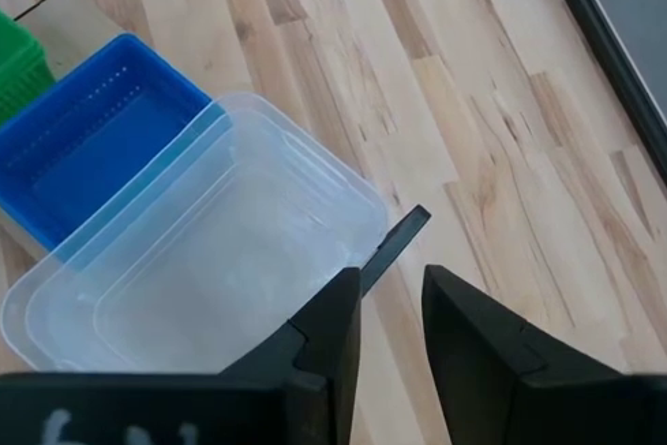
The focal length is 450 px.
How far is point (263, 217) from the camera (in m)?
0.39
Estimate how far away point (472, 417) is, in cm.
7.4
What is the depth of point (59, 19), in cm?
42.6
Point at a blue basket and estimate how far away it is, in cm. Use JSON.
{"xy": [74, 146], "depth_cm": 37.1}
